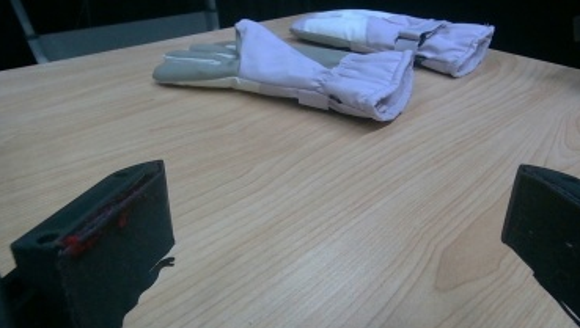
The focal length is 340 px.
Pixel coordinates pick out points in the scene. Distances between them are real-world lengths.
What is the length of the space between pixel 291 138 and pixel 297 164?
33mm

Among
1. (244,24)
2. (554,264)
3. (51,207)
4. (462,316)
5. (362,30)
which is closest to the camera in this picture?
(554,264)

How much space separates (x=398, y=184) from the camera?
205 millimetres

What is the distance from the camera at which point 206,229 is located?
0.178 metres

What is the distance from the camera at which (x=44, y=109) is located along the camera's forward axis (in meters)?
0.306

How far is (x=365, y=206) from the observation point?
0.623ft

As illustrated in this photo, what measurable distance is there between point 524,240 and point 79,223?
0.318 feet

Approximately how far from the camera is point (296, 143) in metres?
0.247

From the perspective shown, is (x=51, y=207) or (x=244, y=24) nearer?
(x=51, y=207)

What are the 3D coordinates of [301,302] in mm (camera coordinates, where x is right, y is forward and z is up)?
(5, 142, -58)

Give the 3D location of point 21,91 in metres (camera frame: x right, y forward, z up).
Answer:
(-0.261, 0.339, 0.070)

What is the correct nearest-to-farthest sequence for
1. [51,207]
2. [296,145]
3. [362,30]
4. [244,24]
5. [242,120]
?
[51,207]
[296,145]
[242,120]
[244,24]
[362,30]

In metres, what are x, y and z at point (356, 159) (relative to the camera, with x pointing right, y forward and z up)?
(0.045, 0.229, 0.003)

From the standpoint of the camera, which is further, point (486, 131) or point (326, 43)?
point (326, 43)

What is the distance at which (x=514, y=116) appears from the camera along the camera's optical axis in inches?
10.71

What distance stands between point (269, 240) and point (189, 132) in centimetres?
13.2

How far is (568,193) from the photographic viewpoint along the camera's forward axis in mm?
69

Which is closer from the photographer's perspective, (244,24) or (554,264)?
(554,264)

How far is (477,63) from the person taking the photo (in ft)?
1.190

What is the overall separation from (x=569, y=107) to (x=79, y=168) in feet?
1.274

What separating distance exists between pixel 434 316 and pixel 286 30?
470mm

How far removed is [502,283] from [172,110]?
0.266 metres

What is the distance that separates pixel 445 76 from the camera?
34.9 cm
